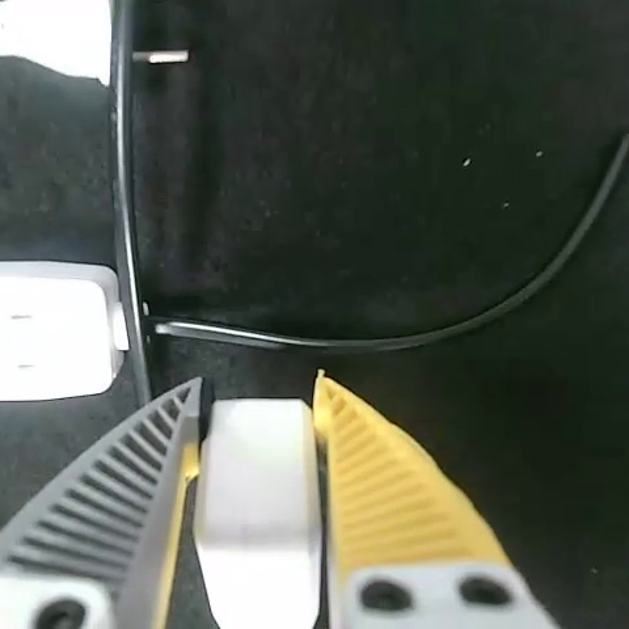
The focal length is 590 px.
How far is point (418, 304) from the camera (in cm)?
15.1
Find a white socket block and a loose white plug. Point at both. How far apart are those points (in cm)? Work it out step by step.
White socket block: at (0, 332), depth: about 13.5 cm
Loose white plug: at (34, 32), depth: about 12.5 cm
Difference in the image plane: about 6.4 cm
Depth difference = 13.5 - 12.5 = 1.0 cm
Distance = sqrt(difference in the image plane^2 + depth difference^2) = sqrt(6.4^2 + 1.0^2) = 6.5 cm
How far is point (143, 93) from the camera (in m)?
0.139
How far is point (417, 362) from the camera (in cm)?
15.4
